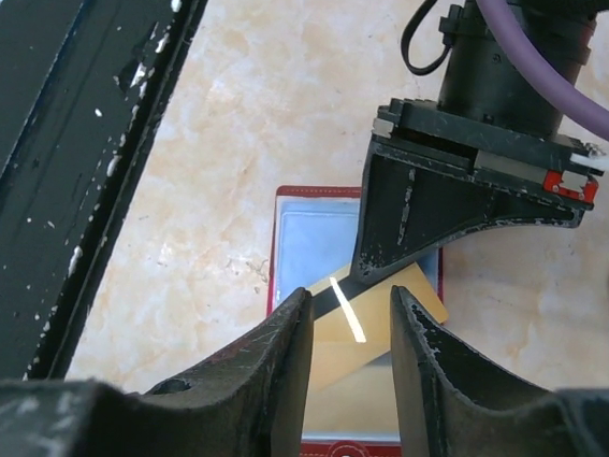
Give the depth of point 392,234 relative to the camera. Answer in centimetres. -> I'd say 23.6 centimetres.
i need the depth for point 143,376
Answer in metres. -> 0.278 metres from the camera.
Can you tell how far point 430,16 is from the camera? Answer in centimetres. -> Around 32.3 centimetres.
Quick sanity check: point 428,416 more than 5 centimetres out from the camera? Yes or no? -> yes
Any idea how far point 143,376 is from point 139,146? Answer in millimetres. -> It comes to 145 millimetres.
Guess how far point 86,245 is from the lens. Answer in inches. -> Close to 11.9 inches.
